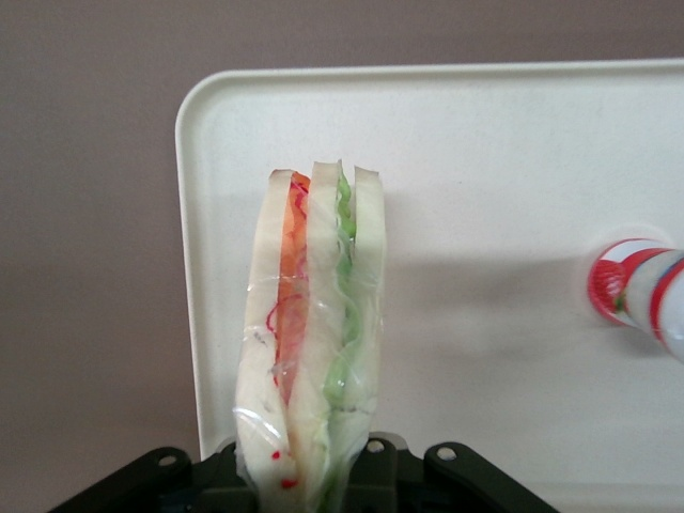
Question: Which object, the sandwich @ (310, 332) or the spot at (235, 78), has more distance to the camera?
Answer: The more distant is the spot at (235, 78).

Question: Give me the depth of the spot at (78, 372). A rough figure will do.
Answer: Depth: 10 inches.

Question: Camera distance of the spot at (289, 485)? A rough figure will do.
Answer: 4 inches, roughly.

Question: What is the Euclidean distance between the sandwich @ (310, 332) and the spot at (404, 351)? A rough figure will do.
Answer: Around 5 inches.

